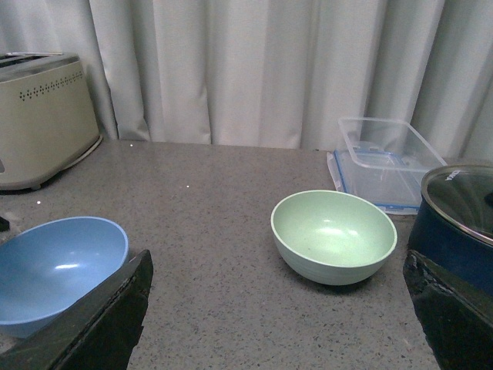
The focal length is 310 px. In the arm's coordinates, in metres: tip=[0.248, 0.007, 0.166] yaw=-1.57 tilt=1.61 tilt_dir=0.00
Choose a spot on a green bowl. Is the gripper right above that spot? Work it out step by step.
Green bowl: at (333, 235)
Spot straight below the gripper: below the image
Error right in the image ≈ 0.101 m
Error up in the image ≈ 0.245 m
Image right, in the arm's axes = (cos(yaw), sin(yaw)) = (cos(-1.57), sin(-1.57)) = (0.001, -1.000)
Image up, in the arm's axes = (-sin(yaw), cos(yaw)) = (1.000, 0.001)
Move = error right × image right + error up × image up = 0.101 × (0.001, -1.000) + 0.245 × (1.000, 0.001) = (0.245, -0.101) m
Target = tip + move = (0.248, 0.007) + (0.245, -0.101) = (0.493, -0.094) m
Distance to move = √(0.245² + (-0.101)²) = 0.265 m
Lined up (within 0.02 m)? 0.265 ≥ 0.02, so no
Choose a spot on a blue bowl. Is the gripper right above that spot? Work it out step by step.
Blue bowl: at (58, 267)
Spot straight below the gripper: below the image
Error right in the image ≈ -0.228 m
Error up in the image ≈ 0.189 m
Image right, in the arm's axes = (cos(yaw), sin(yaw)) = (cos(-1.57), sin(-1.57)) = (0.001, -1.000)
Image up, in the arm's axes = (-sin(yaw), cos(yaw)) = (1.000, 0.001)
Move = error right × image right + error up × image up = -0.228 × (0.001, -1.000) + 0.189 × (1.000, 0.001) = (0.189, 0.228) m
Target = tip + move = (0.248, 0.007) + (0.189, 0.228) = (0.437, 0.235) m
Distance to move = √(0.189² + 0.228²) = 0.296 m
Lined up (within 0.02 m)? 0.296 ≥ 0.02, so no
